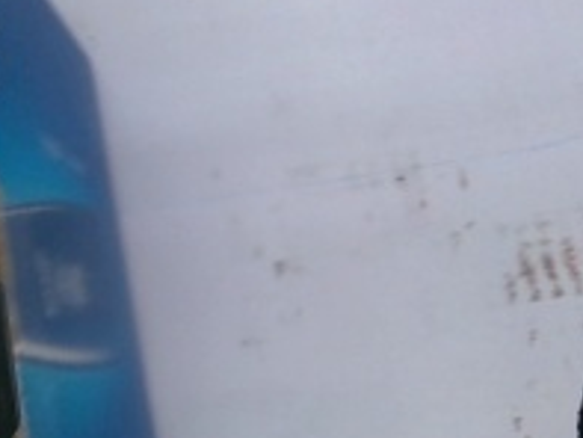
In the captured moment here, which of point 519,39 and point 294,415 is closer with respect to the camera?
point 294,415

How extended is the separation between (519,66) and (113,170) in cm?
21.5

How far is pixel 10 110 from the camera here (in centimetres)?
18.9

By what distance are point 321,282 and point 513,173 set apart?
11.2cm

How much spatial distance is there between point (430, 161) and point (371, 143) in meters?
0.031

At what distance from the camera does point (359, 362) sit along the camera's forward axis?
328mm

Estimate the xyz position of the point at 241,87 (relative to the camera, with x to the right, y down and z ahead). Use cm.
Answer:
(-2.7, -6.8, 33.9)

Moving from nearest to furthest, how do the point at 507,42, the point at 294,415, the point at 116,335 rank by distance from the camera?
the point at 116,335, the point at 294,415, the point at 507,42

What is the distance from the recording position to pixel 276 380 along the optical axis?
32.5 centimetres

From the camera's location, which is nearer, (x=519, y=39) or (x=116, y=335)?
(x=116, y=335)

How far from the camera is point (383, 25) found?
13.60 inches

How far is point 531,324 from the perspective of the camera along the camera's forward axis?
1.097ft

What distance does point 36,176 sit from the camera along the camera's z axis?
204 mm

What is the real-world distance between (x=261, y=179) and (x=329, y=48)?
7.6cm

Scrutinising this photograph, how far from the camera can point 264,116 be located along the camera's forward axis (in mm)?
338

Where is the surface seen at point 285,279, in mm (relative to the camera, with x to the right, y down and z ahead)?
(-4, 31, 330)

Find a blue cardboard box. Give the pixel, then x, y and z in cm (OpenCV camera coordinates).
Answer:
[60,282], at (-7.8, 2.1, 21.0)

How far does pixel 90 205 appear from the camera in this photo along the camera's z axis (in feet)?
0.892
